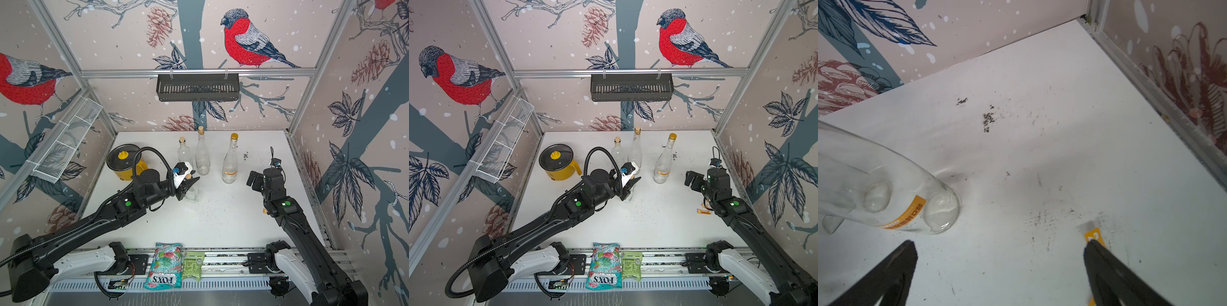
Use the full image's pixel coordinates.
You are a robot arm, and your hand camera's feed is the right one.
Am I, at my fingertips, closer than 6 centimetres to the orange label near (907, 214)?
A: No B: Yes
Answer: A
